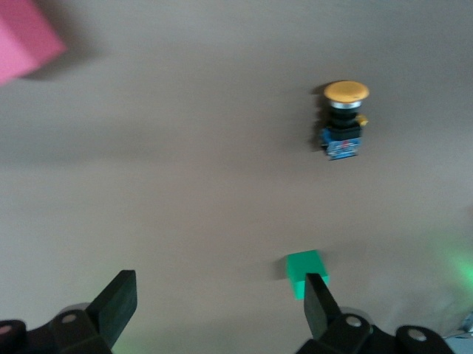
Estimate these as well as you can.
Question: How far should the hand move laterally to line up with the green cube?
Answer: The TCP must translate sideways to align with the green cube, by 106 mm right.

